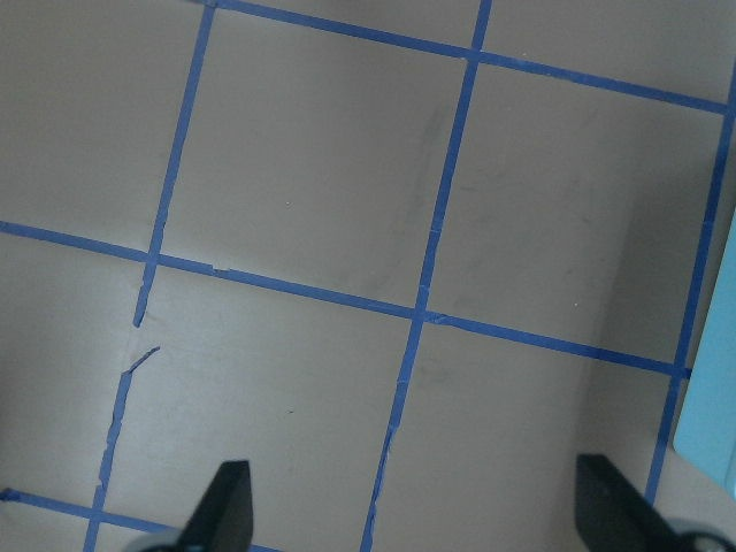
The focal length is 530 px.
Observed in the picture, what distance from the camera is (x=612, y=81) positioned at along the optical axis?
0.484 meters

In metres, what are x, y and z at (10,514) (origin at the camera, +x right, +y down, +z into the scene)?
(-0.331, 0.220, 0.488)

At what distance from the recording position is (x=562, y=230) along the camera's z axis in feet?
1.587

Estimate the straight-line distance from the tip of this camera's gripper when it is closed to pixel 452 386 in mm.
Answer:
333

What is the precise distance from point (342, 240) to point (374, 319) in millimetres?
77

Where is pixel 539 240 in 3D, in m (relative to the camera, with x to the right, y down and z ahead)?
(0.153, -0.032, 0.484)

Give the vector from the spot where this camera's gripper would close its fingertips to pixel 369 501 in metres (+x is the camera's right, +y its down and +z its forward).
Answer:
(-0.012, 0.147, 0.325)

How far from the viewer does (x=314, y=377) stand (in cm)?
48.6

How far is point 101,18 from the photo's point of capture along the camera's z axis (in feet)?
1.600

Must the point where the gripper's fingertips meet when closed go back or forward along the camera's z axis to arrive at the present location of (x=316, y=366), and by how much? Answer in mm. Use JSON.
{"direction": "forward", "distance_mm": 326}

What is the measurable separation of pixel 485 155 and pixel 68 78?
388mm

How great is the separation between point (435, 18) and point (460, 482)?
1.381 feet

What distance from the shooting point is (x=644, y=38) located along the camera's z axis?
19.04 inches

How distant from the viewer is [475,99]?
48.5cm

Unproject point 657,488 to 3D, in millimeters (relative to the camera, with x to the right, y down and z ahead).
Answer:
(260, 192, 483)

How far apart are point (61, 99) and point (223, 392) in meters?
0.307

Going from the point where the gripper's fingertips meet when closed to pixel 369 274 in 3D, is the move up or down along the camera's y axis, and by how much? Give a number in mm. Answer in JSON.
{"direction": "up", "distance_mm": 59}

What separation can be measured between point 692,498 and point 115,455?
1.728 feet

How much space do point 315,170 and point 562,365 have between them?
0.285 meters

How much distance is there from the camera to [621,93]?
19.04 inches

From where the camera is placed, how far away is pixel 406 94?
19.10 inches

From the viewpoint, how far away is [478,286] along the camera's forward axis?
19.07 inches
